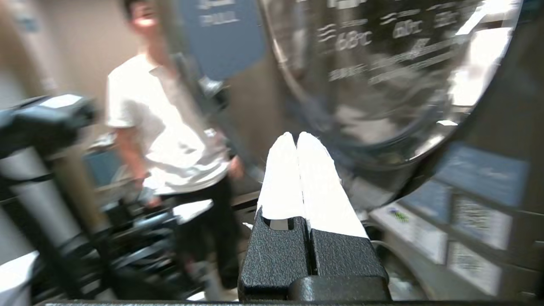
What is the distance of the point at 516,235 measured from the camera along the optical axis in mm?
517

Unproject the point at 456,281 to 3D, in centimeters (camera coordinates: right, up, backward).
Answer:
(45.8, -32.0, -68.1)

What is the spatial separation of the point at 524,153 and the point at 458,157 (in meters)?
0.12

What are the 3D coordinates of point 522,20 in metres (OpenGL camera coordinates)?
(0.372, 0.196, -0.407)

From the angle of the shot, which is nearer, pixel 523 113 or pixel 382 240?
pixel 523 113

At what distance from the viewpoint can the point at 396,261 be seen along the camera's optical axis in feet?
2.96

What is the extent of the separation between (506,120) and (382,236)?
56.8cm

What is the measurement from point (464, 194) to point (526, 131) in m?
0.18

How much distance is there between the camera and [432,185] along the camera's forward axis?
64.6 cm

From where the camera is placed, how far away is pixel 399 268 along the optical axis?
90.4cm

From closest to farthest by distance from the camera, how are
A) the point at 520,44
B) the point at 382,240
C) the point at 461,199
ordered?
the point at 520,44 < the point at 461,199 < the point at 382,240

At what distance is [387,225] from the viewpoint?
86.4 cm

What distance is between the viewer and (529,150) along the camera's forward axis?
45.1 cm

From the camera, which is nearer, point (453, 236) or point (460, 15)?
point (460, 15)

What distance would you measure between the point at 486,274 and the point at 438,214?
152 mm

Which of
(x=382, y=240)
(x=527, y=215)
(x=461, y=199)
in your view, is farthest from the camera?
(x=382, y=240)

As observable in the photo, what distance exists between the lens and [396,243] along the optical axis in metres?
0.86

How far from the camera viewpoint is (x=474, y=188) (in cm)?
55.8

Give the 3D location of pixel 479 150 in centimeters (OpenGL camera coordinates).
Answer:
(39.6, 0.5, -52.4)

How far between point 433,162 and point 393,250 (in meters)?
0.45

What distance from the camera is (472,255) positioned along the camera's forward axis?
613mm

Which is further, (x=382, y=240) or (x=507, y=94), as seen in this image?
(x=382, y=240)

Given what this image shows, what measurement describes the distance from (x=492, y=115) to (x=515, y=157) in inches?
3.18
